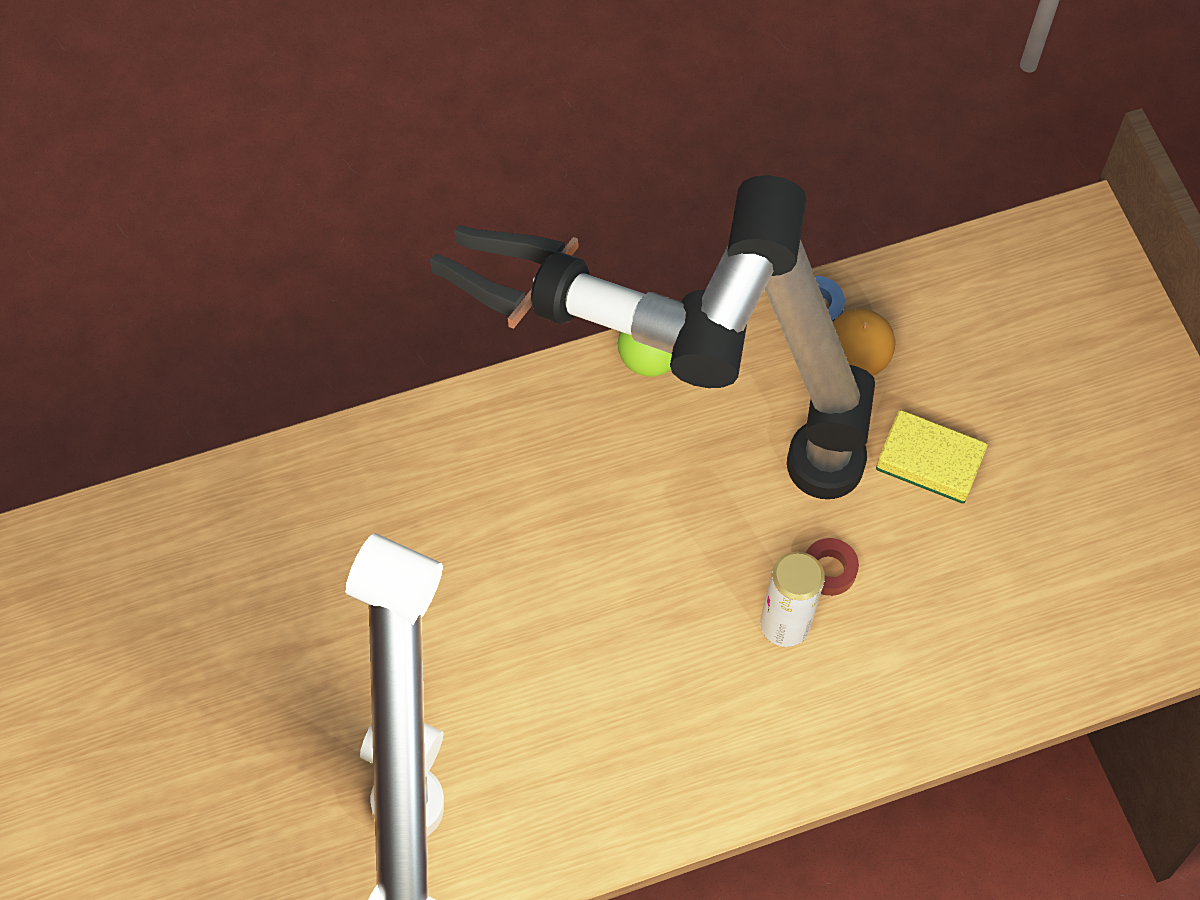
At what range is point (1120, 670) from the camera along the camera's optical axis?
2635mm

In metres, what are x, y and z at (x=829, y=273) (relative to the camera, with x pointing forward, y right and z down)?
(2.835, 0.259, -0.199)

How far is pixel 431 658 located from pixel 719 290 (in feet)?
1.805

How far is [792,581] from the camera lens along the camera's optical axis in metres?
2.519

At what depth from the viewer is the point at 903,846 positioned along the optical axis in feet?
11.311

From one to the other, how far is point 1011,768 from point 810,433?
3.551 ft

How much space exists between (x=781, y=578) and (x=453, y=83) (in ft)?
5.480

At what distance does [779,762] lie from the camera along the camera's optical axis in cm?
257.5

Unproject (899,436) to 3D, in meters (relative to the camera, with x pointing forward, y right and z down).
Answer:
(2.715, 0.323, -0.015)

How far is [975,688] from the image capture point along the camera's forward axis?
2619 mm

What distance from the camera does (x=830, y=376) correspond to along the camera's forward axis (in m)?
2.506

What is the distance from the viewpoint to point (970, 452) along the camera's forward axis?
2710 mm

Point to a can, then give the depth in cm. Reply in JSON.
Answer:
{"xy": [792, 599], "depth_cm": 251.6}

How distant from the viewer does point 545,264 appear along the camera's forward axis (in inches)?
93.69

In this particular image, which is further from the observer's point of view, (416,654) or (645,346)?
(645,346)

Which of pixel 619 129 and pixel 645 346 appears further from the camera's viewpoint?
pixel 619 129

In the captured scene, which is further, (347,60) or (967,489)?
(347,60)

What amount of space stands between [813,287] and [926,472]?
1.264 ft
